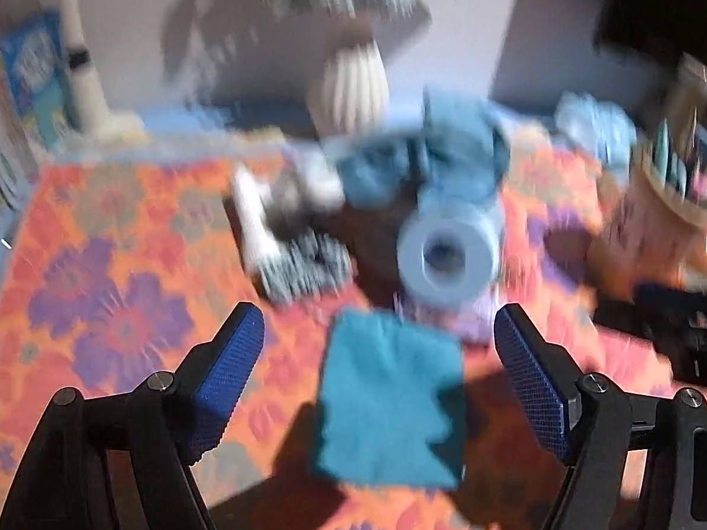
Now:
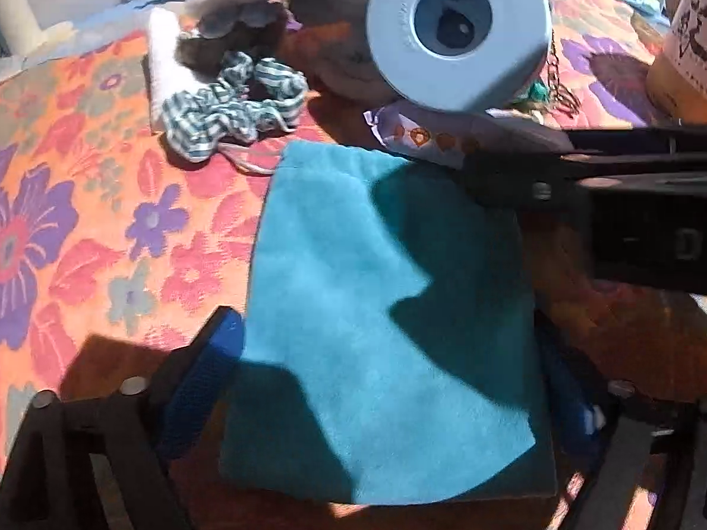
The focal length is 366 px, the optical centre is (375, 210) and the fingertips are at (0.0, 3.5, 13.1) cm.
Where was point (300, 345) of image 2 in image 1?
[345, 415]
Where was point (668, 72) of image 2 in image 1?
[599, 249]
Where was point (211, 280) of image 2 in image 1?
[296, 378]
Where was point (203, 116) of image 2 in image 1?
[288, 278]
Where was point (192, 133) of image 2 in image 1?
[282, 289]
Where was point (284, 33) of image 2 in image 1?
[335, 215]
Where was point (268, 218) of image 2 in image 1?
[329, 349]
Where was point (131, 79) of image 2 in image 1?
[216, 218]
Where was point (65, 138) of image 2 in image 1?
[168, 254]
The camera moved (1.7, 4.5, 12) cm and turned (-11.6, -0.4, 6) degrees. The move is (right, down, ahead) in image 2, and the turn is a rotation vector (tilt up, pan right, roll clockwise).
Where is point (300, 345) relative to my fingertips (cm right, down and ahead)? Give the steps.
In image 1: (345, 415)
Lens distortion: large, but it has little effect on this depth
Without the rotation = (345, 415) rotated by (11.6, 0.4, -6) degrees = (366, 328)
Disparity in x = 366 − 300 = 66 px
Pixels from centre = 366 − 375 = -9 px
Depth = (focal length × move right − pixels from centre × move ahead) / disparity = (366 × 1.7 − (-9) × 12) / 66 = (622.2 − (-108)) / 66 = 730.2 / 66 = 11.1 cm
Right of the camera ≈ -2.4 cm
Down from the camera ≈ 4.3 cm
From the fingertips = (right, down, depth) − fingertips = (-2.4, 4.3, 11.1) − (0.0, 3.5, 13.1) = (-2.4, 0.8, -2.0) cm
Between the fingers? maybe
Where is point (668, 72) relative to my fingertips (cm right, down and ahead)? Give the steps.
In image 1: (599, 249)
Lens distortion: too large to triangulate
Depth by eye ≈ 17.2 cm
Right of the camera ≈ 19.5 cm
Down from the camera ≈ -9.2 cm
From the fingertips = (right, down, depth) − fingertips = (19.5, -9.2, 17.2) − (0.0, 3.5, 13.1) = (19.5, -12.7, 4.1) cm
Between the fingers? no
